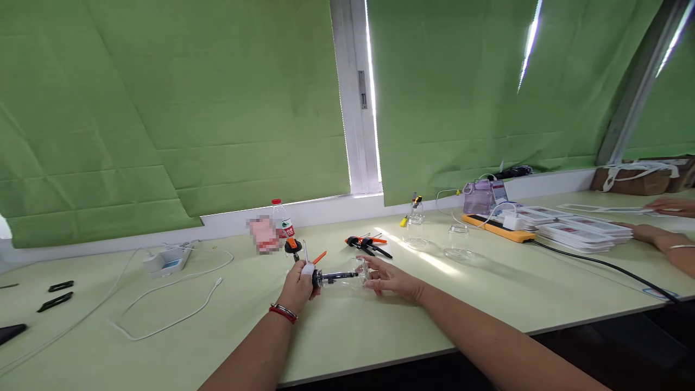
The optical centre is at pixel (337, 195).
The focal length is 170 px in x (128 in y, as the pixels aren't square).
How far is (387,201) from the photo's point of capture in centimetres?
82.8

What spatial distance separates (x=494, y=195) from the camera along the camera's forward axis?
86.5cm

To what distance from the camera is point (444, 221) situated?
742 millimetres

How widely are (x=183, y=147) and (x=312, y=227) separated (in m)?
0.647

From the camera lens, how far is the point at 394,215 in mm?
886

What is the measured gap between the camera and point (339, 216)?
0.817 metres

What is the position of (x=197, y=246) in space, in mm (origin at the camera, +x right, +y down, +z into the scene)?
(-579, 283, 720)

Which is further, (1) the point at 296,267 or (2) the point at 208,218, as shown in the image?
(2) the point at 208,218

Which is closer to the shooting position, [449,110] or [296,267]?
[296,267]

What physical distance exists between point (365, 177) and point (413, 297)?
2.147 ft

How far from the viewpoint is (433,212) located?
839 millimetres

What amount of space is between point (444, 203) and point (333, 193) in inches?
22.24

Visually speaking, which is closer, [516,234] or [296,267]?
[296,267]

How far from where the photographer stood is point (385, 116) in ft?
2.283

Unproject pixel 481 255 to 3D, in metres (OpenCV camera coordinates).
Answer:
(0.399, 0.222, 0.481)

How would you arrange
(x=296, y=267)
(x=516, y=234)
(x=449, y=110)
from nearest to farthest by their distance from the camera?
(x=296, y=267)
(x=516, y=234)
(x=449, y=110)

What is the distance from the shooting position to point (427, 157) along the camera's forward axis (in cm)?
79.1

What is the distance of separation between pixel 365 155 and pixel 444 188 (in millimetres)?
456

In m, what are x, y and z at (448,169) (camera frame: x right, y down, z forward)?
(0.554, -0.169, 0.868)

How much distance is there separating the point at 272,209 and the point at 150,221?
1.913 ft

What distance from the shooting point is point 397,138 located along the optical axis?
0.730 metres

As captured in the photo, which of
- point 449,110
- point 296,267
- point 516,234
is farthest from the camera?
point 449,110

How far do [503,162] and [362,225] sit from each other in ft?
2.941
